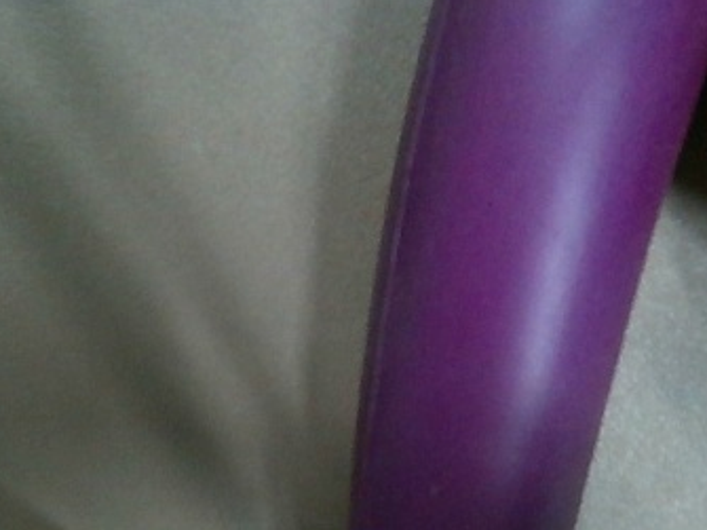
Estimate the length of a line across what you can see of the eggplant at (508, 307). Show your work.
Physical size ≈ 3.5 cm
Opposite edges: (378, 270), (621, 339)
Apparent size = √((621 − 378)² + (339 − 270)²) = 253 px
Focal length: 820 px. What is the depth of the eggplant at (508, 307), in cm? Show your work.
Distance from the camera = focal length × physical size ÷ apparent size = 820 × 3.5 ÷ 253 = 11.3 cm
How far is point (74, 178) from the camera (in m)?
0.13
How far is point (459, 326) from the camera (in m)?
0.11
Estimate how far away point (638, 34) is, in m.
0.10
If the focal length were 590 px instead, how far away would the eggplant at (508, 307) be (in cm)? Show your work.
Distance from the camera = focal length × physical size ÷ apparent size = 590 × 3.5 ÷ 253 = 8.2 cm
